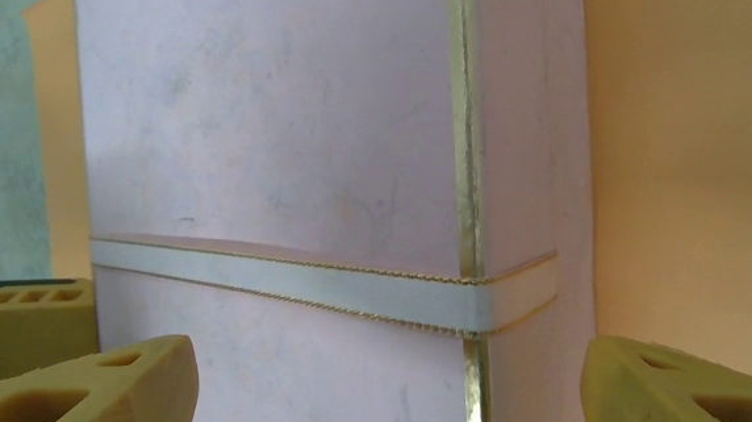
[request] Hey, can you tell whether the box at [284, 111] is left or right of the gripper in this picture?
[reply] left
[request] Which direction in the image should the paper at [692, 124] move to be in line with the gripper? Say right or left.
[reply] left
[request] Retreating from the paper at [692, 124]: gripper down or up in the image?
[reply] down
